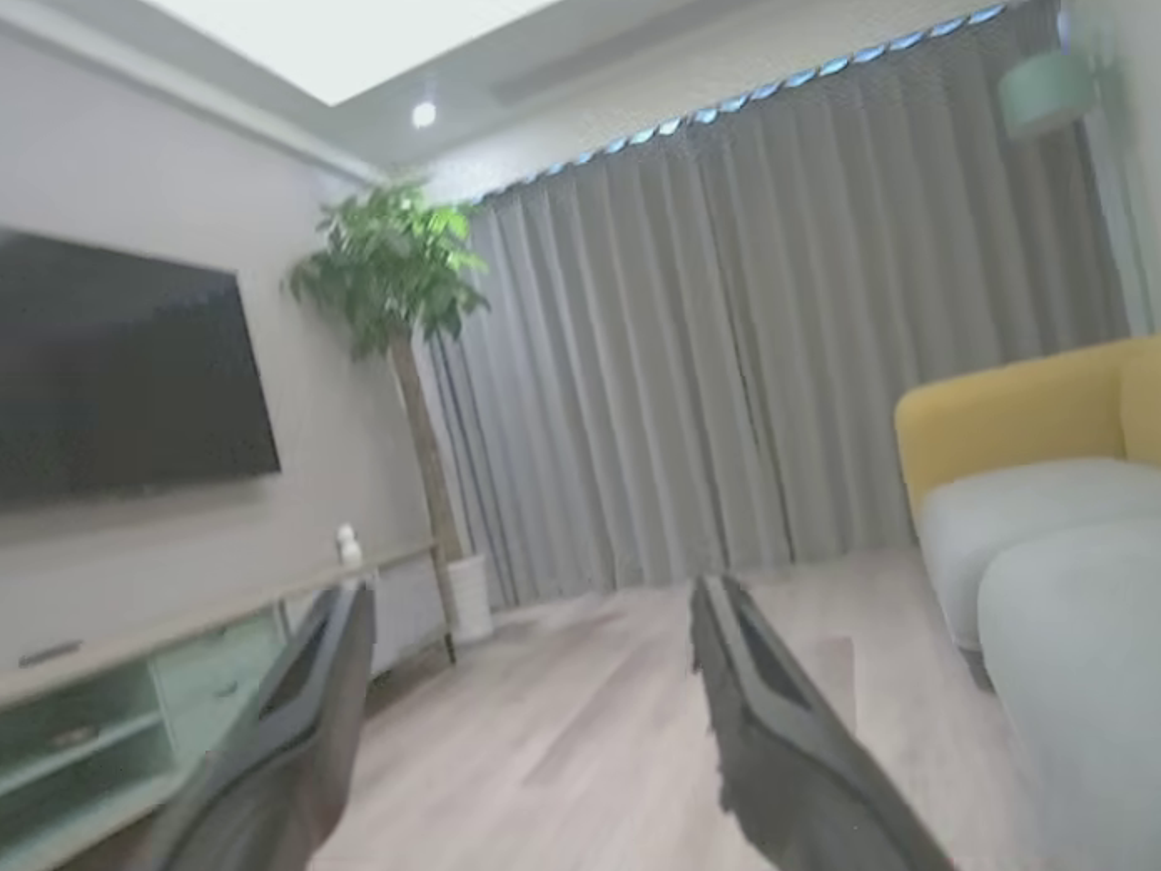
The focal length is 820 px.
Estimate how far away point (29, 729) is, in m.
1.789
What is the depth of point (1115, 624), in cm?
97.1
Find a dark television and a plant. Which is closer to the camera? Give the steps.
Dark television: pixel (77, 390), depth: about 218.9 cm
Plant: pixel (388, 273), depth: about 341.3 cm
Depths: 218.9 < 341.3
Answer: dark television
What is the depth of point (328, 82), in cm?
324.3
